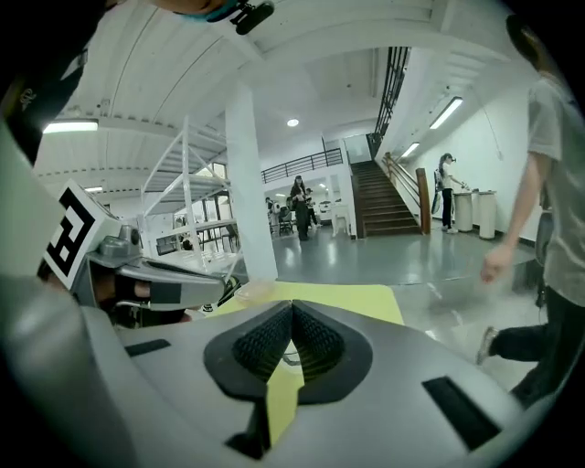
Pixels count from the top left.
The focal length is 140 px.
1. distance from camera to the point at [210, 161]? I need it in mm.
about 1570 mm
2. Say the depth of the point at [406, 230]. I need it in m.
about 2.368 m
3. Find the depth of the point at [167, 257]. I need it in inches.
about 75.3 in
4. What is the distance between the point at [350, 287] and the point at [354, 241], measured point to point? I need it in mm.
about 2301 mm
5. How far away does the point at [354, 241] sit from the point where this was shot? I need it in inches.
about 101.5 in
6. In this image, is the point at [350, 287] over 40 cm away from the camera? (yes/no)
yes
